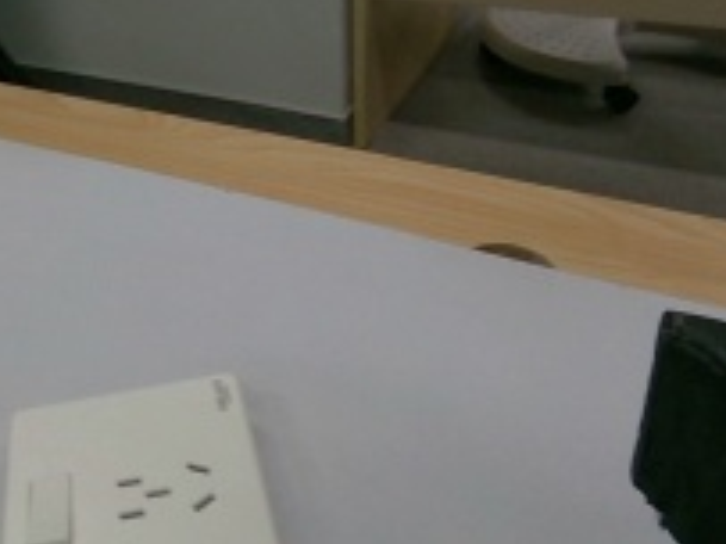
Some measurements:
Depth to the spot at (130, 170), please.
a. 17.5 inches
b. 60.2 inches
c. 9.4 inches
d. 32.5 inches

a. 17.5 inches

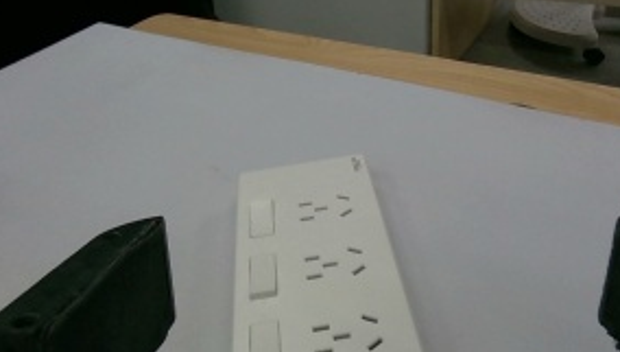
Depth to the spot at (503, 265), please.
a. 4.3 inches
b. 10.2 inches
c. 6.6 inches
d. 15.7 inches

b. 10.2 inches

